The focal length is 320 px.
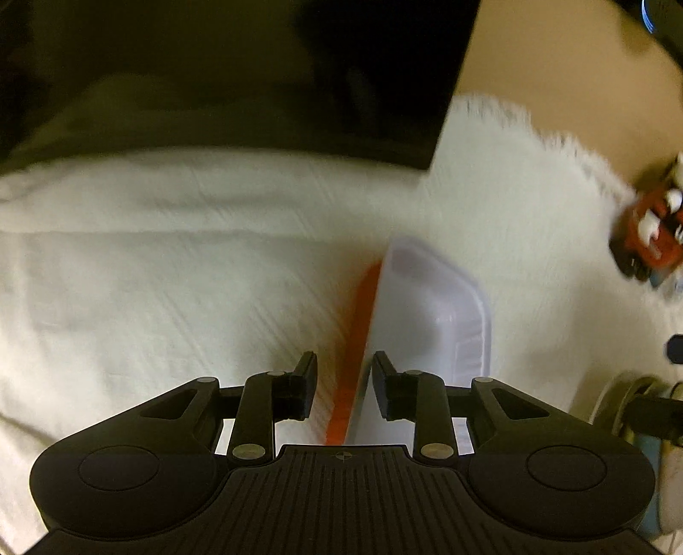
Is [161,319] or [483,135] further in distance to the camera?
[483,135]

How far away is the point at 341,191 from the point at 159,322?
0.545ft

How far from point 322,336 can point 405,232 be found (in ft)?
0.374

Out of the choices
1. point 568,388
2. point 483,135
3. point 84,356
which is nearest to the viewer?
point 84,356

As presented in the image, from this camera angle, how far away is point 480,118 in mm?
269

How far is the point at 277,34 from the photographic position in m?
0.142

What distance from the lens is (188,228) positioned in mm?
205

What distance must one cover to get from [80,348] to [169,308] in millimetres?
80

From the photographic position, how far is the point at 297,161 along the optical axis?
0.234 meters

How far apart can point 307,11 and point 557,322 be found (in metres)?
0.335

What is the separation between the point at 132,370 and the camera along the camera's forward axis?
0.167 meters

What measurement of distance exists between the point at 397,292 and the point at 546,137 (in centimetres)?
28.7

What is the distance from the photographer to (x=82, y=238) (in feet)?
0.613

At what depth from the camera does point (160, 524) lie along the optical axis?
1.38 inches

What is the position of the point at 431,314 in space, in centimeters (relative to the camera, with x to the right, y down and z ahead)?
(5.7, 2.0, 20.0)

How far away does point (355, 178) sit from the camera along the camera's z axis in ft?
0.807

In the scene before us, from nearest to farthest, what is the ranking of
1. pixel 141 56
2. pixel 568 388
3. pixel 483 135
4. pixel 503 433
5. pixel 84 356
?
pixel 503 433 → pixel 141 56 → pixel 84 356 → pixel 568 388 → pixel 483 135

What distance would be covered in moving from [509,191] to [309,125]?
8.09 inches

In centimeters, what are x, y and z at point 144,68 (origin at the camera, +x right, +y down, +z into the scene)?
(-13.4, -14.5, 14.7)

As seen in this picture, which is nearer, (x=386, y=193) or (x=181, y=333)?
(x=181, y=333)

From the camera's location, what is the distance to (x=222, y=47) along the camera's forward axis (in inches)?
5.70

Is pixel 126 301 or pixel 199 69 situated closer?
pixel 199 69

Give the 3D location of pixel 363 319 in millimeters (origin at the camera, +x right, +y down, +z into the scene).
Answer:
(13, 25, 218)
